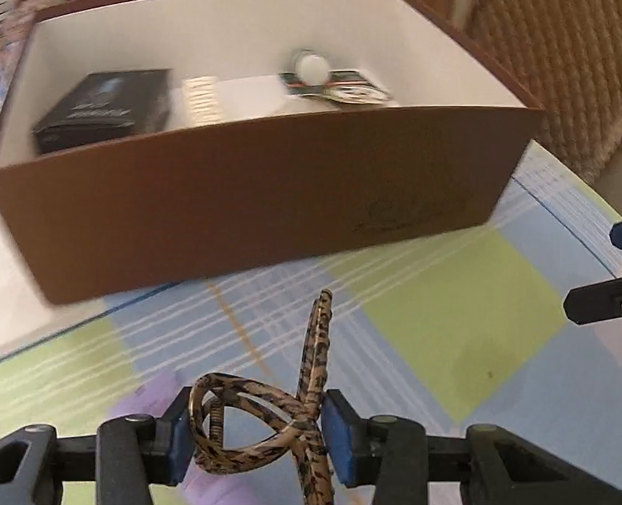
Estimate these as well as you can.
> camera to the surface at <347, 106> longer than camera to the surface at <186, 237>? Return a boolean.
true
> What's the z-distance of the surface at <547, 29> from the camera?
approx. 741 millimeters
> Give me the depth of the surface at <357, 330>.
approx. 289 millimeters
